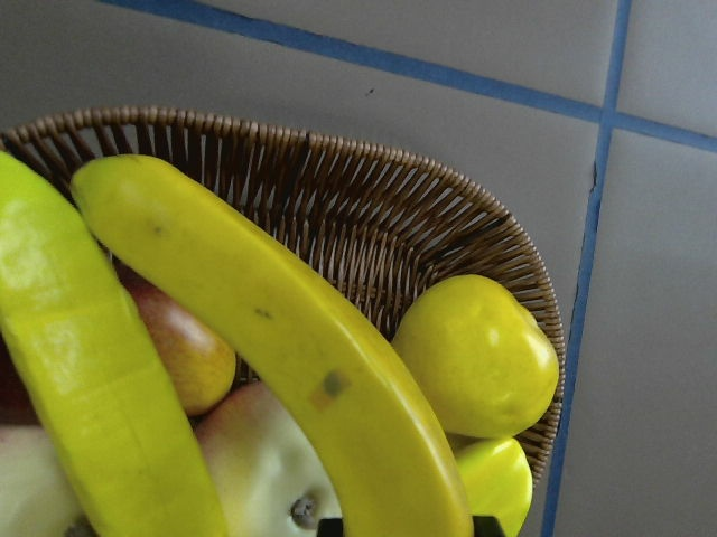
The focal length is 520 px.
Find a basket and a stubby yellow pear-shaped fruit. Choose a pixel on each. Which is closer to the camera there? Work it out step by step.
Basket: at (384, 220), depth ≈ 26.4 cm
Stubby yellow pear-shaped fruit: at (476, 351), depth ≈ 22.6 cm
Depths: 22.6 < 26.4
Closer: stubby yellow pear-shaped fruit
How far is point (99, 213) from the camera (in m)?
0.14
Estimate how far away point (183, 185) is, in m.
0.14
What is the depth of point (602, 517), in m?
0.37
